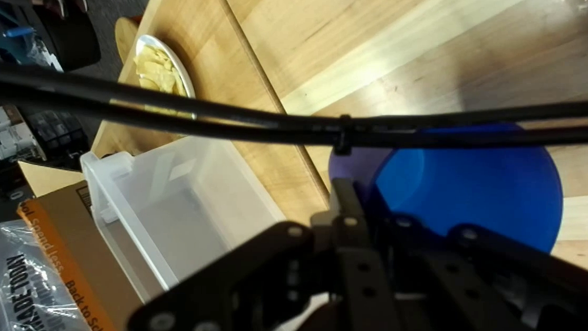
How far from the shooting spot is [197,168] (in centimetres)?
48.7

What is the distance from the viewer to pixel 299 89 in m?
0.342

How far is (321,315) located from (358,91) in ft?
0.744

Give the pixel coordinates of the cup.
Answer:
[471,189]

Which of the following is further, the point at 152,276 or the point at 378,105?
the point at 152,276

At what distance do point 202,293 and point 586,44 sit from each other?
19.8 cm

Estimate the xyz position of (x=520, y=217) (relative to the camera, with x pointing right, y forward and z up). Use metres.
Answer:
(0.105, 0.181, -0.024)

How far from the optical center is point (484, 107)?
22.7cm

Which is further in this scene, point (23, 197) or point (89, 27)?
point (23, 197)

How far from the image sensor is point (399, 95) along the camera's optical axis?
0.875 ft

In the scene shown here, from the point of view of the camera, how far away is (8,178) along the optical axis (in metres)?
4.691

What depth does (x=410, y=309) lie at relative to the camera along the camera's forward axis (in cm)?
9.1

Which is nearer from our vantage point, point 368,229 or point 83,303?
point 368,229

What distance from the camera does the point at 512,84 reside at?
8.27 inches

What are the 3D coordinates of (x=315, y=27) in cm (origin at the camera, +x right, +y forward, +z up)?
(1.6, 29.5, 10.6)

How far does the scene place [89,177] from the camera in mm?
439

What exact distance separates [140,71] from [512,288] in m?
0.516

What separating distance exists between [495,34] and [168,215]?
0.384 m
